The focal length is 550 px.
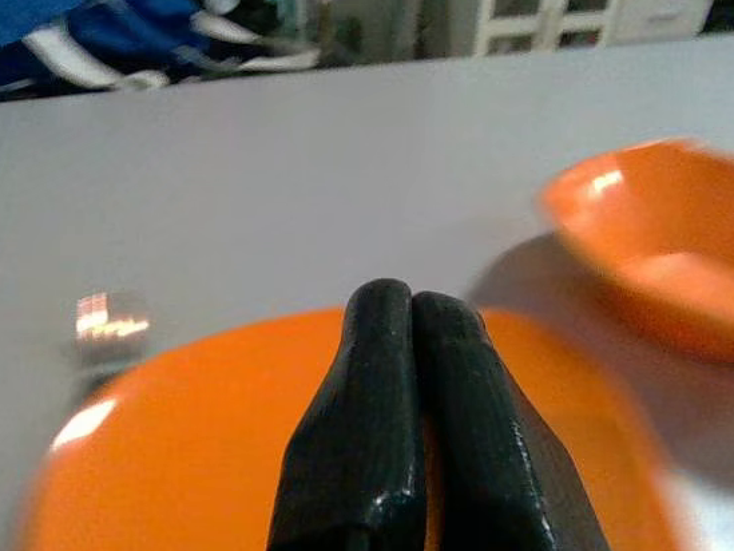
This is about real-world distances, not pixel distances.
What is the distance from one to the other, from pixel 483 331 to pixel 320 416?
0.032 metres

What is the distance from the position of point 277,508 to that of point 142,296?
0.254 meters

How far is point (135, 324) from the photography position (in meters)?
0.256

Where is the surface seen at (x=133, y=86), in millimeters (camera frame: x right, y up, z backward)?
(-266, 215, -613)

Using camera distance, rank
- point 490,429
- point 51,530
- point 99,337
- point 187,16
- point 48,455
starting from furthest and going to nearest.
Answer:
point 187,16 > point 99,337 > point 48,455 > point 51,530 > point 490,429

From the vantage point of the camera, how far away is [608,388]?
228 mm

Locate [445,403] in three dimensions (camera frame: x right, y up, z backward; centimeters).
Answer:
(1.0, -1.6, -6.8)

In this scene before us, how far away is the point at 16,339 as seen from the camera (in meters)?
0.262

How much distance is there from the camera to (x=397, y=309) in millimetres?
88

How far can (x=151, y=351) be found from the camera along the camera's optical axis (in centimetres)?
25.5

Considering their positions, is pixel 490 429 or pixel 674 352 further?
pixel 674 352

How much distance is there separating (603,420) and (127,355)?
21.0 centimetres

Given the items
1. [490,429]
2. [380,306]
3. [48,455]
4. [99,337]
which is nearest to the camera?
[490,429]

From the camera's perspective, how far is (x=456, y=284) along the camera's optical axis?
0.304 meters

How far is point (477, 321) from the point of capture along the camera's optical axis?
0.088 metres

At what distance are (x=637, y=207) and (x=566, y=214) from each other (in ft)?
0.264

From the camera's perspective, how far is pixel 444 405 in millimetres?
68

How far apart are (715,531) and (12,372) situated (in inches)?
11.58

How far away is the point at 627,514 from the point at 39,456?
0.719 feet

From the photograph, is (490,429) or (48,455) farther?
(48,455)

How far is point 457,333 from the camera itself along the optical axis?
81 mm

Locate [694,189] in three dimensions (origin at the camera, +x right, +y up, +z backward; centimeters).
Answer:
(20.5, 5.4, -33.7)
